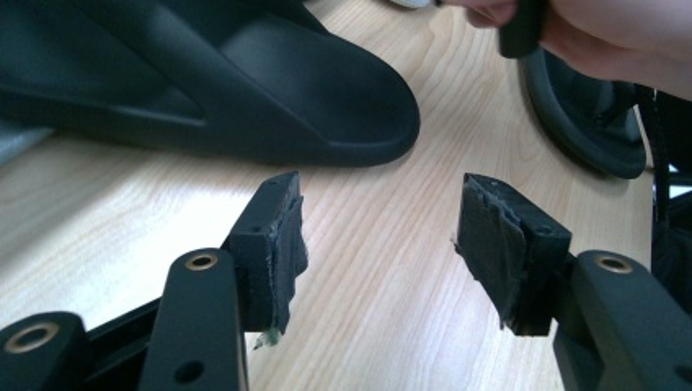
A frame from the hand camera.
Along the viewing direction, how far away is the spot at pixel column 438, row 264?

8.4 inches.

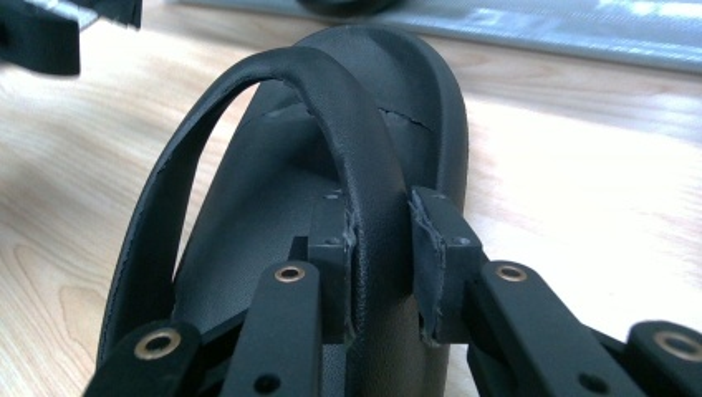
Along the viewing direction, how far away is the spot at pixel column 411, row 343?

3.5 inches.

